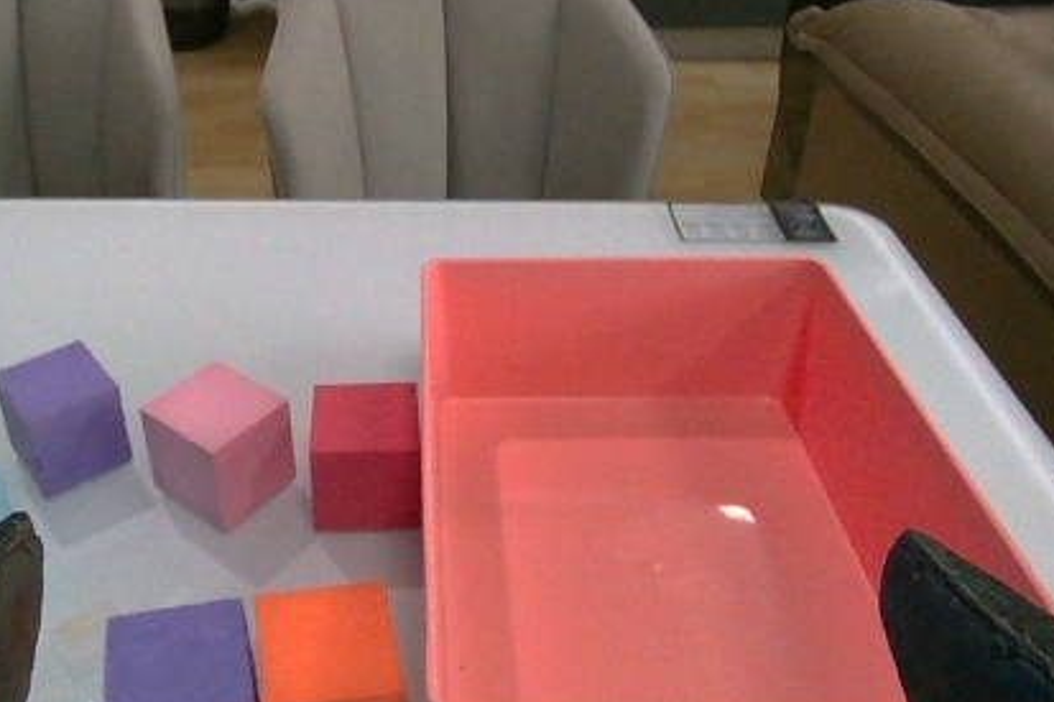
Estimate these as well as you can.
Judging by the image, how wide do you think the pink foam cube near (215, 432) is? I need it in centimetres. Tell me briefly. Something like 9.2 centimeters.
